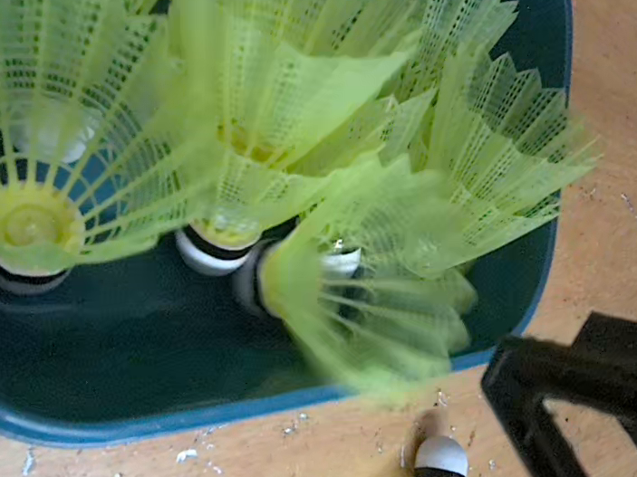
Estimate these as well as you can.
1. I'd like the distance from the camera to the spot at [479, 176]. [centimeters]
21.9 cm
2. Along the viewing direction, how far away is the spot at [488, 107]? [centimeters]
23.0 cm
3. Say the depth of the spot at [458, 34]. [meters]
0.236 m
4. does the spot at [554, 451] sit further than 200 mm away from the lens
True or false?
false
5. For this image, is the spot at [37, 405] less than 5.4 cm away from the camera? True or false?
false
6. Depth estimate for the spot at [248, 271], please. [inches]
8.4 in
